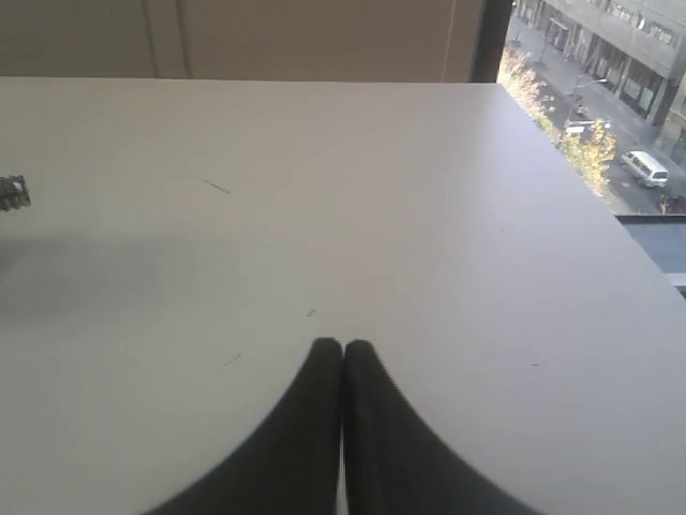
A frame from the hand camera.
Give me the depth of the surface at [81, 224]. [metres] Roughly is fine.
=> 0.40 metres.
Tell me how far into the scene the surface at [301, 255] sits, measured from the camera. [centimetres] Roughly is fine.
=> 37 centimetres.
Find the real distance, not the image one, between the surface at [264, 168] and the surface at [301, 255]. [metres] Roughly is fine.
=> 0.13 metres.
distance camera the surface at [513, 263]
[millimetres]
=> 364 millimetres.
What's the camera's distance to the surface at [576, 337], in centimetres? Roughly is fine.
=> 31 centimetres.
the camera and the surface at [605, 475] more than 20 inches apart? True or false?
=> False.
